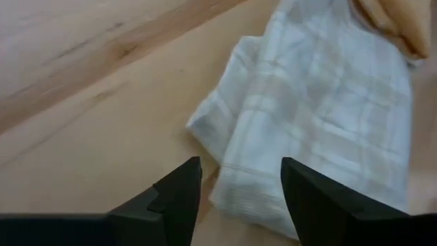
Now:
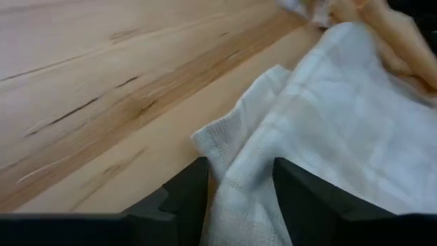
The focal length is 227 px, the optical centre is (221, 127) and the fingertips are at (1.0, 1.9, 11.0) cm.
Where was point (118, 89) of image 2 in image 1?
[109, 32]
